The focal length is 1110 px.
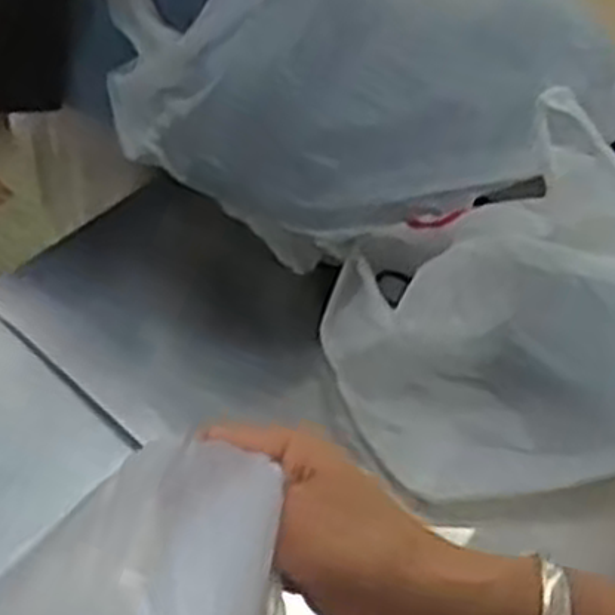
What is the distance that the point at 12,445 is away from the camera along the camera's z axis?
634mm

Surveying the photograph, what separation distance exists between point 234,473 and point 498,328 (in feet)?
1.28

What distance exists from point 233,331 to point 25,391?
27.8cm

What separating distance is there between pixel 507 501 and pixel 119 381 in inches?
12.78

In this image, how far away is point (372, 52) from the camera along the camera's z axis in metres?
0.78

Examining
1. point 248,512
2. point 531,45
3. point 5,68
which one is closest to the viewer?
point 248,512

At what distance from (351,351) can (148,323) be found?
0.617 ft

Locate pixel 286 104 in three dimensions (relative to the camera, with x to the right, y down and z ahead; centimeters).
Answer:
(-1.5, -13.9, 77.5)

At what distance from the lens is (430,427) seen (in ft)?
2.63

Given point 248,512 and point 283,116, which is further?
point 283,116

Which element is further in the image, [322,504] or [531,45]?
[531,45]

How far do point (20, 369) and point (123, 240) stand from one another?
0.940 ft

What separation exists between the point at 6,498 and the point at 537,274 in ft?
1.17

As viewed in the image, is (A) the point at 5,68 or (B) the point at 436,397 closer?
(B) the point at 436,397

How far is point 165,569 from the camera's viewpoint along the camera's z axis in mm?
333

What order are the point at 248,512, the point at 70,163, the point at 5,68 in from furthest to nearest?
1. the point at 70,163
2. the point at 5,68
3. the point at 248,512

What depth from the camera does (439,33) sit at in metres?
0.79

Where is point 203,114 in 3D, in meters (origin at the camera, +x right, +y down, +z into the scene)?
(-0.070, -0.129, 0.754)

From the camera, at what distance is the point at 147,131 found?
0.80 meters

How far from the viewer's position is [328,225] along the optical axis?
32.01 inches

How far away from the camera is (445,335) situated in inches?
30.23

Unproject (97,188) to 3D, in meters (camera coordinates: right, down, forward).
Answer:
(-0.201, -0.113, 1.055)

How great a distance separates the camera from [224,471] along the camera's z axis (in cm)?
39.7
